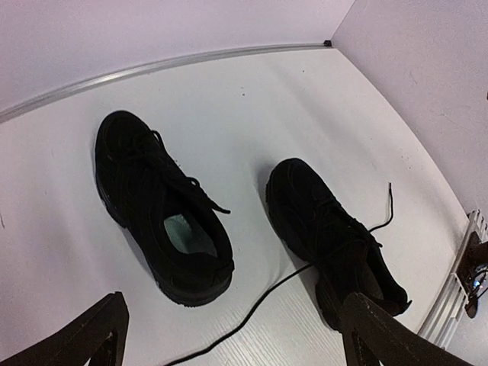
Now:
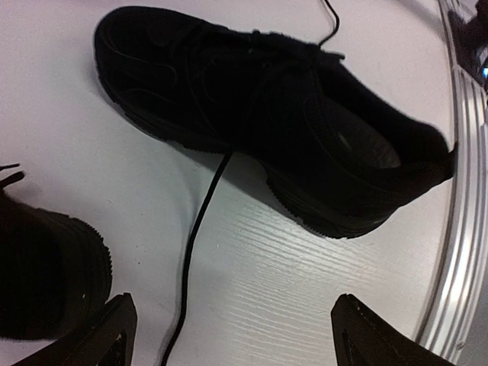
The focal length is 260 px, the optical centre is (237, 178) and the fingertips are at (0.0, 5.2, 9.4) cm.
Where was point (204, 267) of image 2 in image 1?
[266, 308]
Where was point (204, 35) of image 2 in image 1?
[333, 206]
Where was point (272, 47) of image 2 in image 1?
[357, 229]
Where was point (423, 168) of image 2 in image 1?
[392, 304]
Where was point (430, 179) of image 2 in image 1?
[393, 309]
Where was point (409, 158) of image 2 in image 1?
[388, 298]
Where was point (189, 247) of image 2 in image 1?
[264, 295]
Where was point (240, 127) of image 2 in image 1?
[329, 255]
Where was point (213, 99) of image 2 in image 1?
[324, 238]
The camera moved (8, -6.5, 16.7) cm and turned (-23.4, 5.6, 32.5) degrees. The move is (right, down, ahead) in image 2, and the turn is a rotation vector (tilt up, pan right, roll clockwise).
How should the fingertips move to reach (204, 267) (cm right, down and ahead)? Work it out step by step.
In image 1: (266, 308)
Lens distortion: too large to triangulate
Depth ≈ 18.8 cm
Right of the camera ≈ -2.5 cm
Down from the camera ≈ 6.7 cm
Offset = (right, down, depth) - fingertips = (-2.5, 6.7, 18.8) - (0.0, 5.2, 9.4) = (-2.5, 1.5, 9.4) cm
Is that point where the fingertips would close? no
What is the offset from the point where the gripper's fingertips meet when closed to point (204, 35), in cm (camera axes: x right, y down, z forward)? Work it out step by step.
In image 1: (333, 206)
Lens distortion: too large to triangulate
Depth ≈ 14.4 cm
Right of the camera ≈ -2.0 cm
Down from the camera ≈ -8.9 cm
Offset = (right, down, depth) - fingertips = (-2.0, -8.9, 14.4) - (0.0, 5.2, 9.4) = (-2.0, -14.1, 5.0) cm
Is that point where the fingertips would close? no
